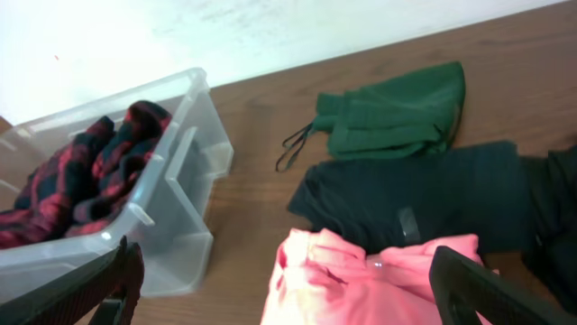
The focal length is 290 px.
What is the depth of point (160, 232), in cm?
26.7
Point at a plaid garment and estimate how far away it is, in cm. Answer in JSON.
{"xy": [75, 194], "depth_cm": 34.8}
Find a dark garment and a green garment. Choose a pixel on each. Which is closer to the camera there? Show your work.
Dark garment: at (398, 202), depth ~ 26.5 cm
Green garment: at (391, 120), depth ~ 30.4 cm
Compare the depths: 26.5 < 30.4
Closer: dark garment
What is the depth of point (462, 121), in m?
0.360
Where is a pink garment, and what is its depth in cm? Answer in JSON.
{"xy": [334, 287], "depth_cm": 22.9}
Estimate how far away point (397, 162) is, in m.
0.299
